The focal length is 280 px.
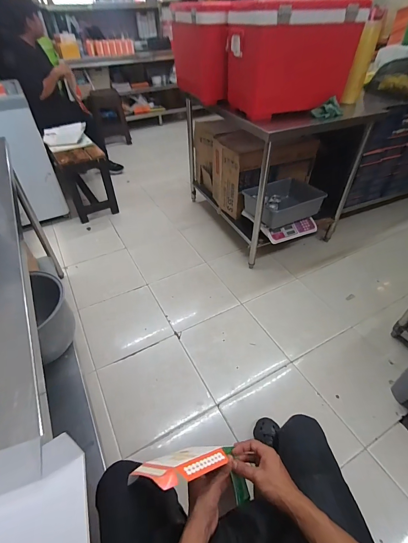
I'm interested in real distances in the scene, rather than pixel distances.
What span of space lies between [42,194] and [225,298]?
1463mm

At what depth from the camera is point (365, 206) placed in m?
1.955

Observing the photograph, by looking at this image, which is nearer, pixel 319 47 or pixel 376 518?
pixel 376 518

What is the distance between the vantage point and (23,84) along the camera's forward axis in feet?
6.957

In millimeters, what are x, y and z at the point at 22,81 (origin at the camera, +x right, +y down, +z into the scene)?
(-1350, -1412, 2119)

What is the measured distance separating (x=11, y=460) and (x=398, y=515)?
1.186 meters

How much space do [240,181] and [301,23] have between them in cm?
73.0

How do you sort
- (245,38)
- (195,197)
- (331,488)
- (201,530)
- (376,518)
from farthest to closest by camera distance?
(195,197), (245,38), (376,518), (331,488), (201,530)

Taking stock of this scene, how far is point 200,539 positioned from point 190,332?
1000 millimetres

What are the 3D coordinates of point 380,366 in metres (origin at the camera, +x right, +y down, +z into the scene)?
(0.811, 0.436, 1.288)

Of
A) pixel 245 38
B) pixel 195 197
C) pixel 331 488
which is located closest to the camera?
pixel 331 488

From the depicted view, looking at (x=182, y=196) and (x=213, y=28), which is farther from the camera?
(x=182, y=196)

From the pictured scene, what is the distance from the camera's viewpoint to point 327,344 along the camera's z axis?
142.3 cm

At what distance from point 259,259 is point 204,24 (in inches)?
46.23

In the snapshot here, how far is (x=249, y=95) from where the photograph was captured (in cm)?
127.7

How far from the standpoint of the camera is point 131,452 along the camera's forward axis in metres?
1.037

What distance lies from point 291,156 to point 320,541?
1757mm

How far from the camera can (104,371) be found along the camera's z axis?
1.283m

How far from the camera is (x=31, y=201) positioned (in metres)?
1.927

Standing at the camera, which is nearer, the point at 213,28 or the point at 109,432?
the point at 109,432

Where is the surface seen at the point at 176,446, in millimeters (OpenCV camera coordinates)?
(-104, 678, 1068)

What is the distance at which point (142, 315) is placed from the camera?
153.3 centimetres

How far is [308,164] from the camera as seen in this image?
1783 millimetres
